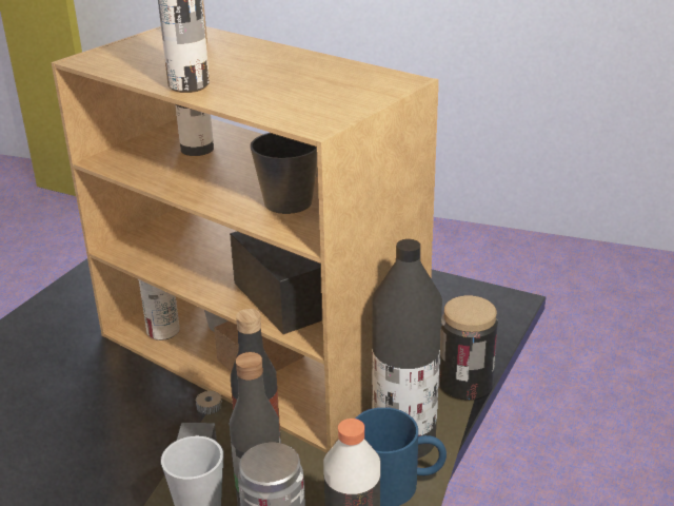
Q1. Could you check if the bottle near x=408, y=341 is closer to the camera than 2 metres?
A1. Yes

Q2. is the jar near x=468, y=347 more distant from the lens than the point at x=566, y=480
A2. No

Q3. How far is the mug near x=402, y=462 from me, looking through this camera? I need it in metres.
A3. Looking through the camera, the mug near x=402, y=462 is about 1.13 metres away.

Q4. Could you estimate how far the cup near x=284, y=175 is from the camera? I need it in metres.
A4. The estimated depth of the cup near x=284, y=175 from the camera is 1.15 metres.

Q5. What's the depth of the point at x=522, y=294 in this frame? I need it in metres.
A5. Looking through the camera, the point at x=522, y=294 is about 1.57 metres away.

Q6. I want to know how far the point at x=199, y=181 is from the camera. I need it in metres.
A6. The depth at the point at x=199, y=181 is 1.27 metres.

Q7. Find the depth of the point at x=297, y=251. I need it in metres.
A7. The camera is separated from the point at x=297, y=251 by 1.11 metres.

